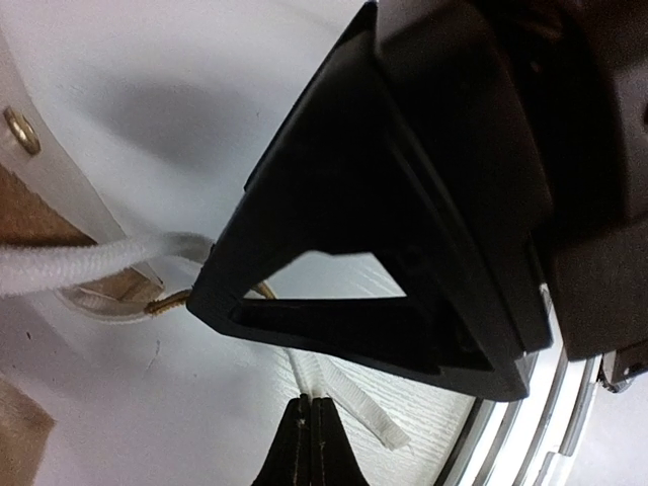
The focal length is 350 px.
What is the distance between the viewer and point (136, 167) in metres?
0.152

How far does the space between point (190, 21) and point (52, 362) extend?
0.210 meters

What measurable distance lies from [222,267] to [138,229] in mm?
101

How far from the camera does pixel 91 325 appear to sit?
0.128 meters

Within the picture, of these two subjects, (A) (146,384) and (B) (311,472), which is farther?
(A) (146,384)

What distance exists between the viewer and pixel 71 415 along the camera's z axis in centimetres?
11.4

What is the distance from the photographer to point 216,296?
77 millimetres

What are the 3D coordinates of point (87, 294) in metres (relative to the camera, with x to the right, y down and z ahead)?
(-0.100, 0.025, 0.130)

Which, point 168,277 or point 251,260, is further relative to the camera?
point 168,277

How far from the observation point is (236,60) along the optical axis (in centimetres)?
18.3

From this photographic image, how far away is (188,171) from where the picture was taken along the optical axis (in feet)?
0.518

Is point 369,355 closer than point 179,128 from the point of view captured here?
Yes

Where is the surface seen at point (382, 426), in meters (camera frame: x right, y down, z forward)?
(0.031, 0.088, 0.143)

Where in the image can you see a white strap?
[353,410]

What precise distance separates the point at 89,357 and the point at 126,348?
19mm

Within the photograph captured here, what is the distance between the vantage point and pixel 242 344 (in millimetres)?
142

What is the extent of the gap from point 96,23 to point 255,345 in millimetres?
227

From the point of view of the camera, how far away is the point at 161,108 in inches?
6.45
